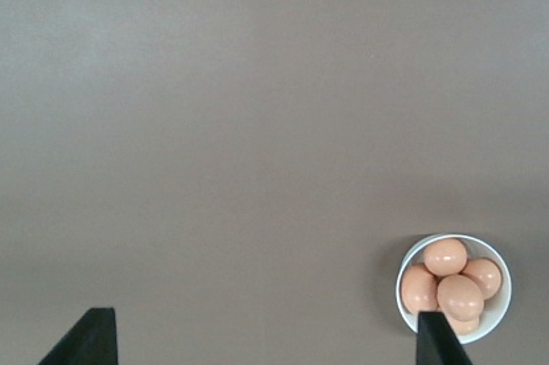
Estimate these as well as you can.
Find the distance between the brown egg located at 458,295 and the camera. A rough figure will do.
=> 20 inches
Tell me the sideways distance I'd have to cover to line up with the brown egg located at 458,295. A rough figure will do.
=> Right: 6 inches
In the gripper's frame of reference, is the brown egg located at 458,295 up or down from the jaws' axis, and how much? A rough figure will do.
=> Down: 5 inches
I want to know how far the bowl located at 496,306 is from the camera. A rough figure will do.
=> 21 inches
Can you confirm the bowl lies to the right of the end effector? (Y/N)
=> Y
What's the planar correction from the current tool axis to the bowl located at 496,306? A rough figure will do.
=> Right: 8 inches and down: 6 inches
